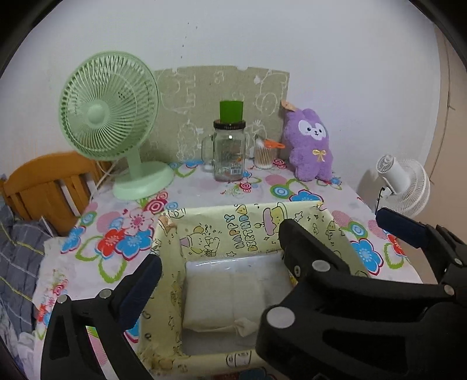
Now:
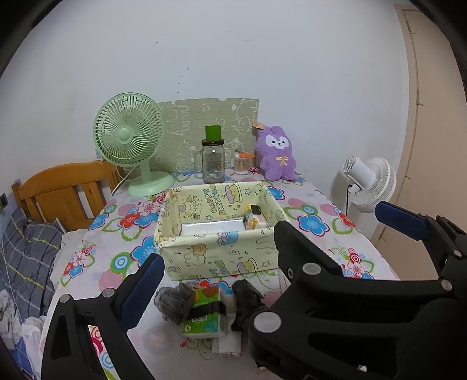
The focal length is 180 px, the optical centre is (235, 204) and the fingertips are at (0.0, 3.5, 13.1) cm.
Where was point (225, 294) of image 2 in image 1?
out of view
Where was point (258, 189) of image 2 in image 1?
[313, 214]
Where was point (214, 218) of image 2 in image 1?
[238, 255]
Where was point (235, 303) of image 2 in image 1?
out of view
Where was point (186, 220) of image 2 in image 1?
[194, 257]
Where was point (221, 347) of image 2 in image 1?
out of view
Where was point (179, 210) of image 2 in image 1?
[182, 244]
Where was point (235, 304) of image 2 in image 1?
out of view
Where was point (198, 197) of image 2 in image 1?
[214, 227]
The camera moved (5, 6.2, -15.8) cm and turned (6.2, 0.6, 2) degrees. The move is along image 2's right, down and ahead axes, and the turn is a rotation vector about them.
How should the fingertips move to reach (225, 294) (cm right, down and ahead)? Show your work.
In image 1: out of view, so can't triangulate
Depth ≈ 24.0 cm
Right of the camera ≈ -1.5 cm
Down from the camera ≈ 13.2 cm
Offset = (right, down, depth) - fingertips = (-1.5, 13.2, 24.0) - (0.0, 3.5, 13.1) = (-1.5, 9.7, 10.9) cm
Between the fingers? no
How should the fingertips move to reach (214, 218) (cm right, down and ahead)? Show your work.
In image 1: (238, 255)
Lens distortion: small
With the camera's turn undone = (238, 255) rotated by (-6.2, -0.6, -2) degrees = (238, 277)
Disparity in y = 277 - 218 = 59 px
Pixels from centre = 277 - 204 = 73 px
Depth = (focal length × move down - pixels from centre × move ahead) / disparity = (180 × 6.2 - 73 × (-15.8)) / 59 = (1116 - (-1153.4)) / 59 = 2269.4 / 59 = 38.5 cm
Right of the camera = (x - centre x) × depth / focal length = (214 - 235) × 38.5 / 180 = -4.5 cm
Down from the camera = (y - centre y) × depth / focal length = (218 - 204) × 38.5 / 180 = 3.0 cm
Offset = (right, down, depth) - fingertips = (-4.5, 3.0, 38.5) - (0.0, 3.5, 13.1) = (-4.5, -0.5, 25.4) cm
Between the fingers? no
